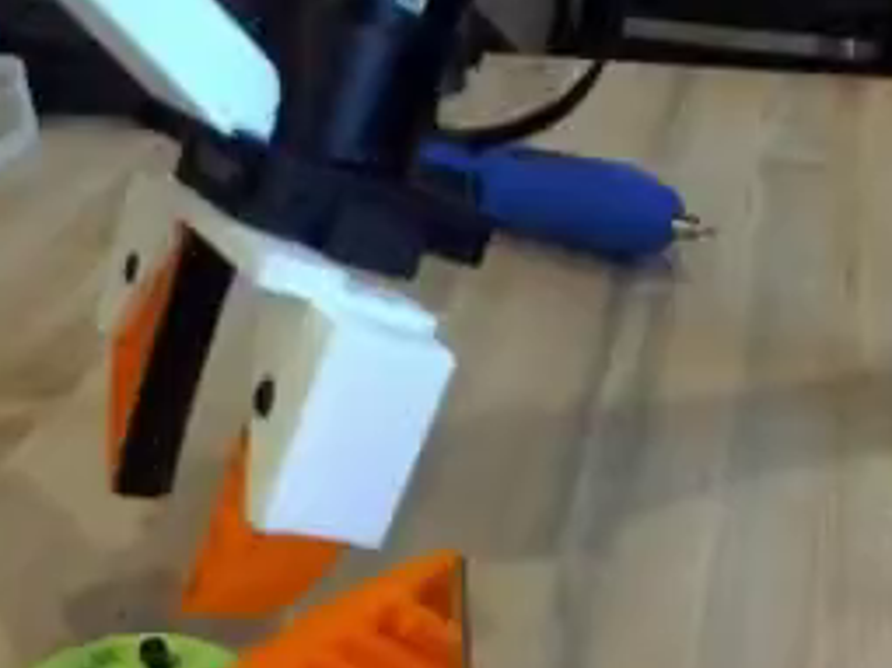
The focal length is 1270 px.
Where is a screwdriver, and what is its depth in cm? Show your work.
Location: (585, 204)
Edge pixels: (551, 242), (573, 153)
Size in pixels = sqrt((573 - 551)^2 + (242 - 153)^2) = 92 px
Actual size: about 4.5 cm
Depth = focal length * actual size / size in pixels = 1270 * 4.5 / 92 = 62.1 cm
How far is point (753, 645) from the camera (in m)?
0.42
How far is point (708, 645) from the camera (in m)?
0.42
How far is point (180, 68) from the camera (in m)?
0.28
